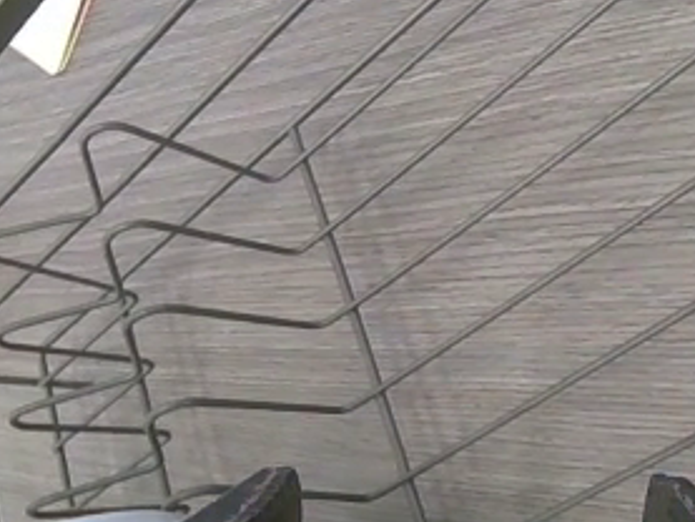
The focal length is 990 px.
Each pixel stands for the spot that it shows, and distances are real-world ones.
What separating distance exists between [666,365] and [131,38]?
0.31m

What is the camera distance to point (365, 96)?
0.37m

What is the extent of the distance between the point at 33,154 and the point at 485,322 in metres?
0.30

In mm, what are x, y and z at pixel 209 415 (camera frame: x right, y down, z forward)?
(-54, 61, 394)

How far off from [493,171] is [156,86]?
0.20 m

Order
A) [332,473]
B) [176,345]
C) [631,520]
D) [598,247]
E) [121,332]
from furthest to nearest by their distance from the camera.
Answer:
[121,332] > [176,345] > [332,473] > [598,247] > [631,520]

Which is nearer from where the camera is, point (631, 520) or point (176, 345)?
point (631, 520)

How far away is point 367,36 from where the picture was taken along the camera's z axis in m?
0.37

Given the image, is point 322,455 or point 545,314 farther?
point 322,455

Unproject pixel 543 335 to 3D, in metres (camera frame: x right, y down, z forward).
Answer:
(0.060, 0.022, 0.295)

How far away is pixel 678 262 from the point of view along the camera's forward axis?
0.27m

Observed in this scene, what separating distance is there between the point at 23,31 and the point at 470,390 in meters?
0.34

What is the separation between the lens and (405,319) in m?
0.33

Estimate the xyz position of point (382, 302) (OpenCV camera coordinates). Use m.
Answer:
(0.013, 0.015, 0.343)

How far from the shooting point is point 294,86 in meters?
0.40

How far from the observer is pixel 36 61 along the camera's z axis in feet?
1.74

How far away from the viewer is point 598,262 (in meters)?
0.29

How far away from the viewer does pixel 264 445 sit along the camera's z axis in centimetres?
36.9

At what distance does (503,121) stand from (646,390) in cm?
10.3

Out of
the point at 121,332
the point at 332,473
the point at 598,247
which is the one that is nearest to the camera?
the point at 598,247

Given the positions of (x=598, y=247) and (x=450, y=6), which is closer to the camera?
(x=598, y=247)

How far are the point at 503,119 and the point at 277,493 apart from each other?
0.21m

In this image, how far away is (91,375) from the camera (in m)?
0.45
